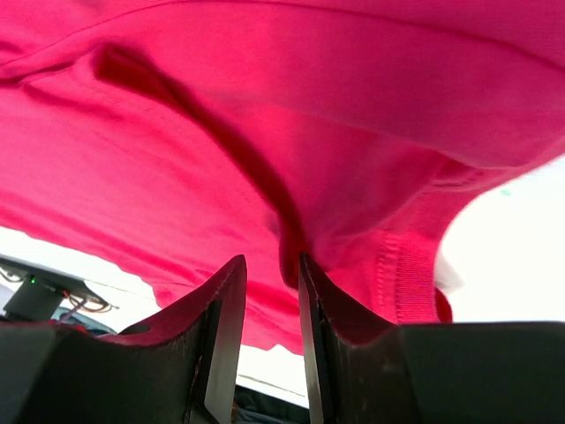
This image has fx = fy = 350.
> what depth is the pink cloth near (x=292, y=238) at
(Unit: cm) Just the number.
17.4
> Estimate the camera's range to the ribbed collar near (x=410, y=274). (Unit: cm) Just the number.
16.3
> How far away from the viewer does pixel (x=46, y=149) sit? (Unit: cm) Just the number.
20.7
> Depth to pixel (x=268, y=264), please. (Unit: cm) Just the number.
22.0
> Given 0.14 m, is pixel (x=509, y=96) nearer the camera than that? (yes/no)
yes
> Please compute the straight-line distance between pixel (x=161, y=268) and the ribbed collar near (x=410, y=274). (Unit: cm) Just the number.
21.0
